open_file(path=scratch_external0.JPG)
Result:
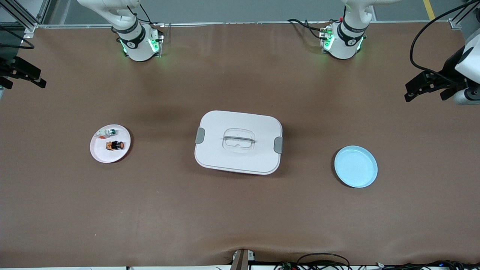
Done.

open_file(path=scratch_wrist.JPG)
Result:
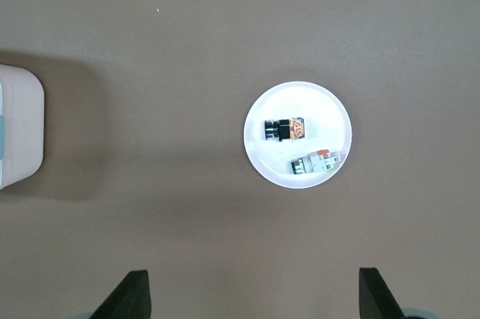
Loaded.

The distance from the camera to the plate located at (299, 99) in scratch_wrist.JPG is 0.614 metres.
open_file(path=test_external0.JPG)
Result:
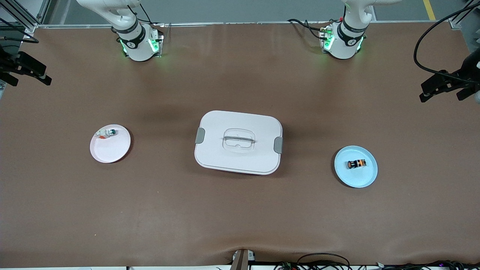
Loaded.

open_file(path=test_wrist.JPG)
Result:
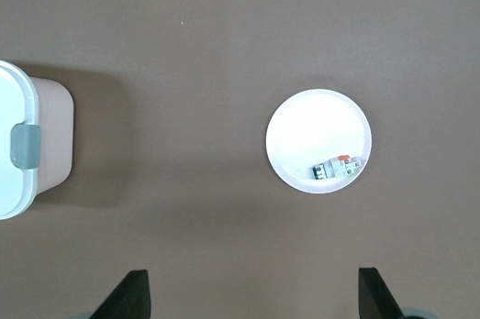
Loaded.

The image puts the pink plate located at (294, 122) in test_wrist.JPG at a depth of 0.638 metres.
